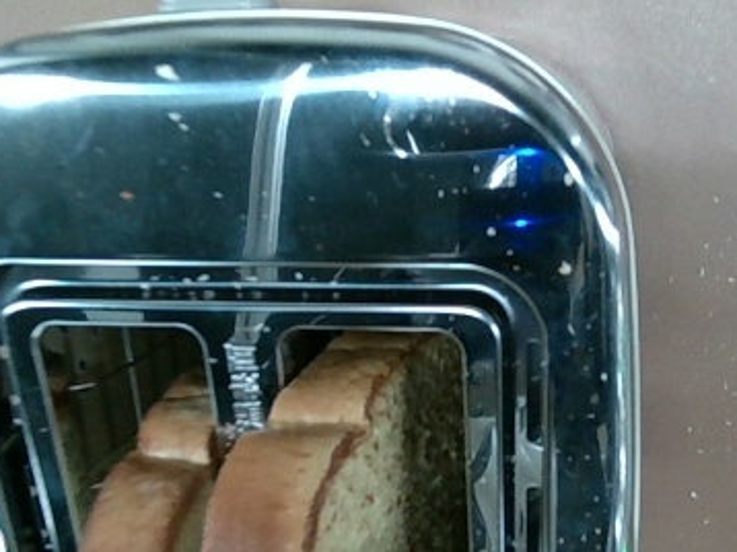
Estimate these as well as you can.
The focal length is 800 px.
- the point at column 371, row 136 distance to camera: 14.2 cm
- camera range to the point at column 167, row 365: 19.1 cm
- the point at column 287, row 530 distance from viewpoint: 13.2 cm
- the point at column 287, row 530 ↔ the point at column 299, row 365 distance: 3.9 cm
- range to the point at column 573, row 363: 14.4 cm
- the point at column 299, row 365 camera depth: 16.3 cm
